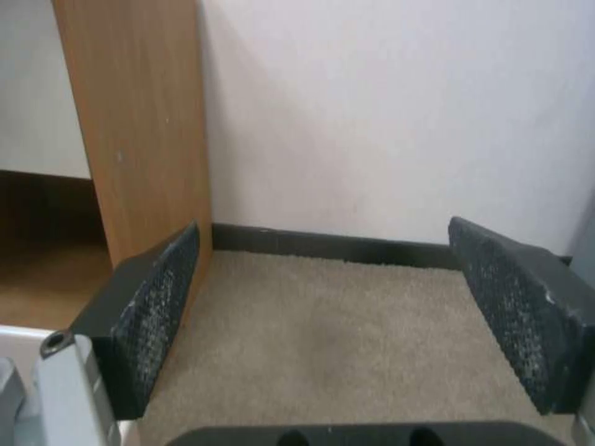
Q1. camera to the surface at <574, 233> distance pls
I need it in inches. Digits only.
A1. 27.7

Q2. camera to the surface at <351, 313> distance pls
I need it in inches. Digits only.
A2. 24.4

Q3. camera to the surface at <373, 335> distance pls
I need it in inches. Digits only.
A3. 23.0

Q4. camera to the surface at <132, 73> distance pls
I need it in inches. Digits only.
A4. 14.5

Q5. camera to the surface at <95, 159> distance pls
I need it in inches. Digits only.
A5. 12.5

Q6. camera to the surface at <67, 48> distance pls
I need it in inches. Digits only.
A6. 11.0

